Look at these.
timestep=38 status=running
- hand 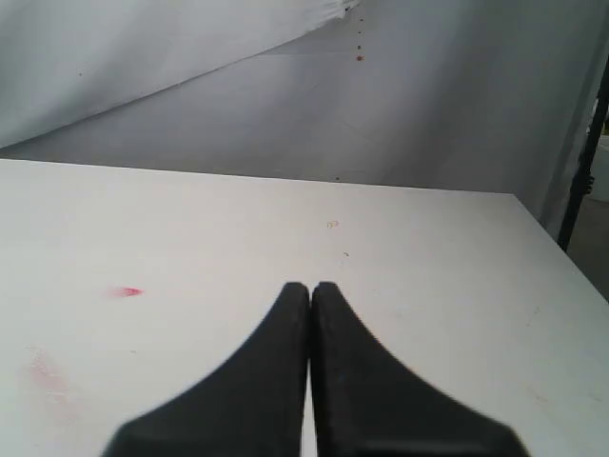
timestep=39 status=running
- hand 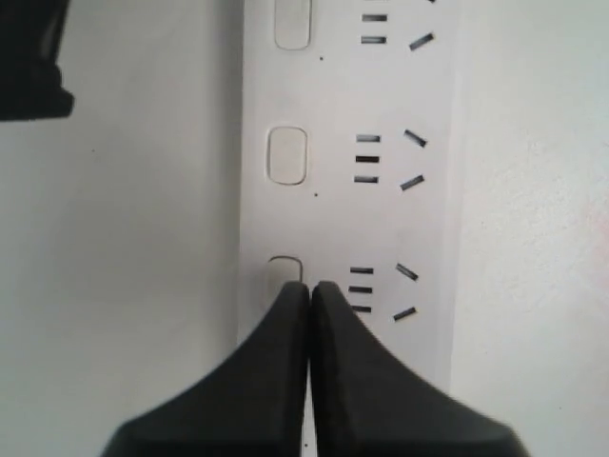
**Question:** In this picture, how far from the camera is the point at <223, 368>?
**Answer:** 77 mm.

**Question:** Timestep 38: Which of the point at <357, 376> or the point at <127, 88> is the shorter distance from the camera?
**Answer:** The point at <357, 376>.

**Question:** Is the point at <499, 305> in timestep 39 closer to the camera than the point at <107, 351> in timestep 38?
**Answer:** Yes.

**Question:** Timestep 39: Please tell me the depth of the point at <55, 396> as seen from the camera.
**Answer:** 200 mm.

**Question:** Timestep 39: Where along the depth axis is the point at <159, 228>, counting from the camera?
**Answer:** 187 mm.

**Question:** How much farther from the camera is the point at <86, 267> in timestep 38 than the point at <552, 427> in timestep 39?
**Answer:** 279 mm.

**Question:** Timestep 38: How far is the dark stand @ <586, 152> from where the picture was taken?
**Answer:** 673 mm.

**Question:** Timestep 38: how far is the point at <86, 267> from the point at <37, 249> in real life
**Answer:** 61 mm.

